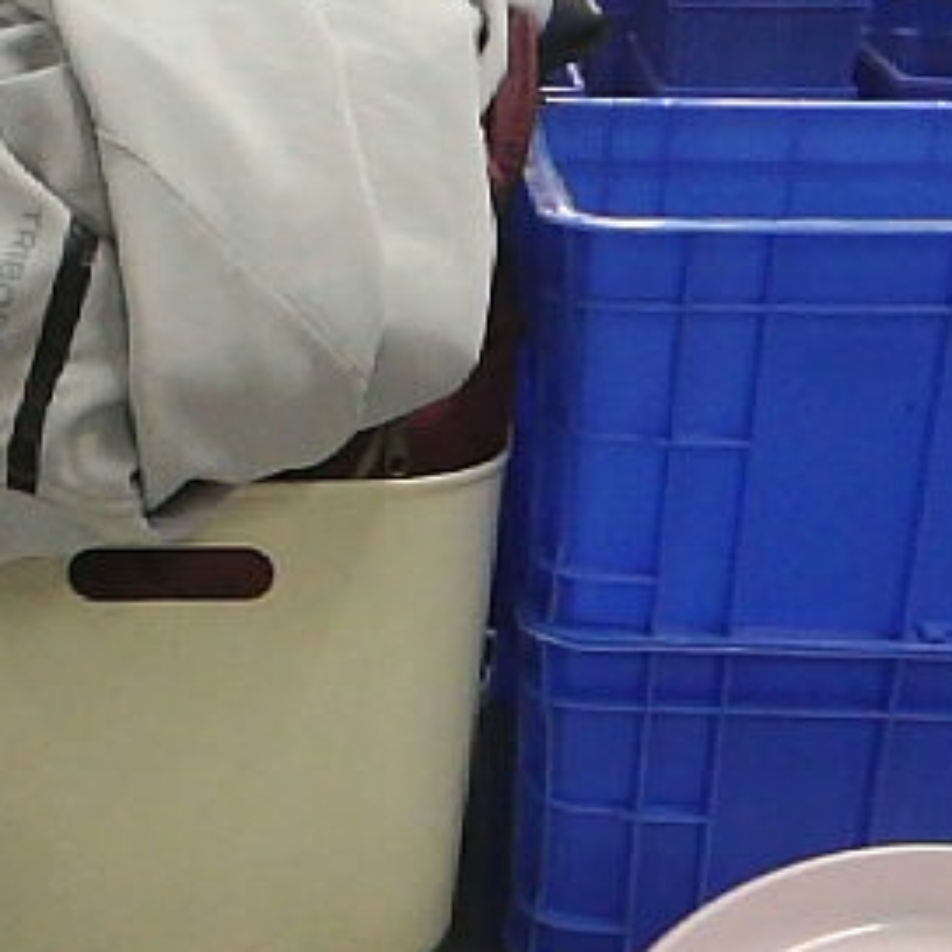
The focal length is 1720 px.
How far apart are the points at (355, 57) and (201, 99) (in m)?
0.094
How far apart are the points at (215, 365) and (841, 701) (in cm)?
29.5
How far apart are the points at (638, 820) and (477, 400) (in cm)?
18.1
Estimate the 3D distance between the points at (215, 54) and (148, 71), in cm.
4.2
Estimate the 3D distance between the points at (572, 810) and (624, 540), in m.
0.117
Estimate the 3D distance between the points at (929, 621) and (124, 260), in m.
0.337
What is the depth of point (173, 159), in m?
0.518
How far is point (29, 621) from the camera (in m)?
0.648
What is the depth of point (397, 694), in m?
0.666
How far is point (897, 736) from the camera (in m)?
0.682
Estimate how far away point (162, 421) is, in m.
0.525
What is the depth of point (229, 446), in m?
0.546
